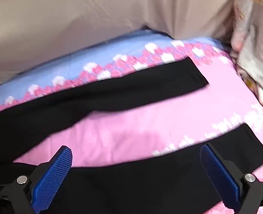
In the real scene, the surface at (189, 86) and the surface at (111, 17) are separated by 256mm, point to point.
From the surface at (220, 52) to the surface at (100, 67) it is 389mm.
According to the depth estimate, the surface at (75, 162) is 283mm from the camera.
